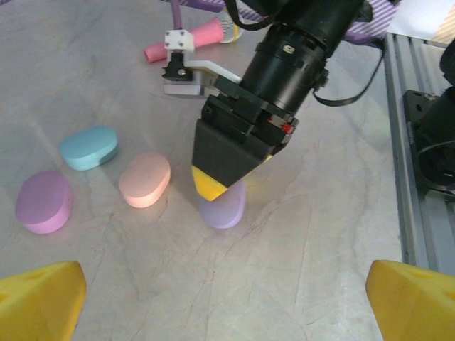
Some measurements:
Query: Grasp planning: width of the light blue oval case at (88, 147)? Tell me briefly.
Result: Just about 5.8cm.
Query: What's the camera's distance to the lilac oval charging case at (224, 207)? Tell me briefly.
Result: About 26.3cm from the camera.
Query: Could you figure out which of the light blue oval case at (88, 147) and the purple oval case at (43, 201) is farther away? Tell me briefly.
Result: The light blue oval case, by depth.
